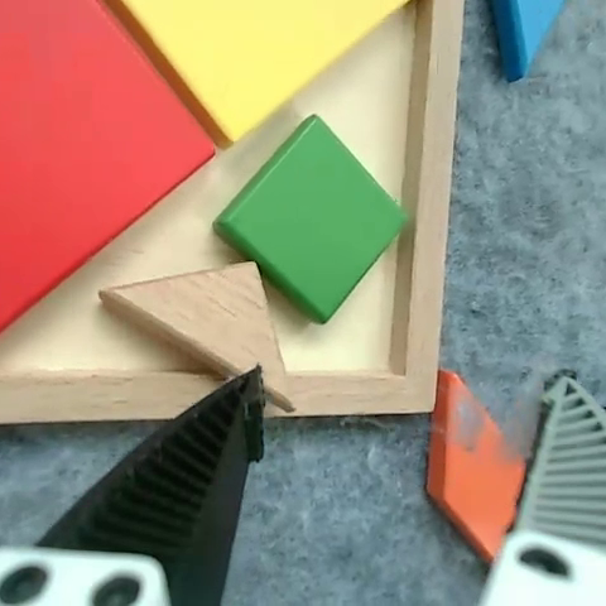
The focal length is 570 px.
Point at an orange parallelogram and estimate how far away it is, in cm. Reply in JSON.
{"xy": [470, 469], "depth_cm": 15.6}
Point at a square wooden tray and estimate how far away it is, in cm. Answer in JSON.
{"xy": [427, 190], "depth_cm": 14.8}
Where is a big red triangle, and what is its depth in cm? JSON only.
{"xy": [56, 152], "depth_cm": 11.4}
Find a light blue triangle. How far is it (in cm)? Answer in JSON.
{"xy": [522, 30], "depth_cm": 15.5}
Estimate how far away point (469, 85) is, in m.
0.161
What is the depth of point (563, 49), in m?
0.174
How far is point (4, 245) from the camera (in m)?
0.111
